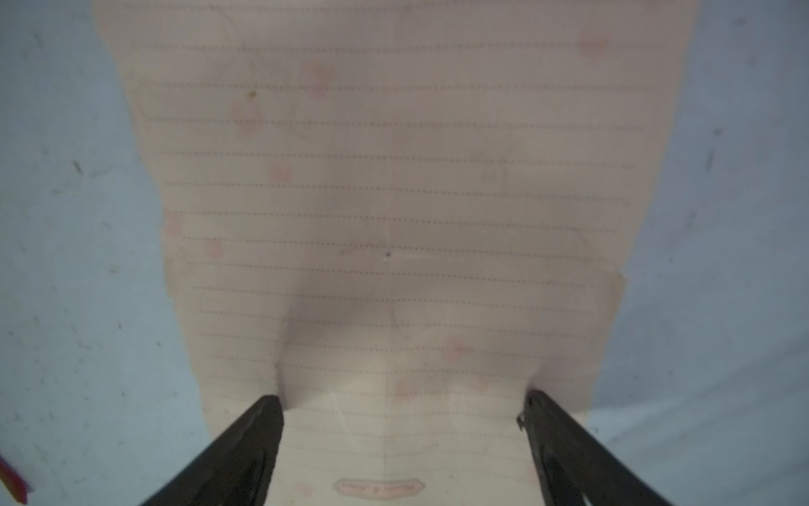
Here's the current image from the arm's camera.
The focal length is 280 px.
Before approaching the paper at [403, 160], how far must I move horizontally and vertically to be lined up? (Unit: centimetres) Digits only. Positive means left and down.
(0.0, -7.3)
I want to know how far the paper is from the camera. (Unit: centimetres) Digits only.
7.8
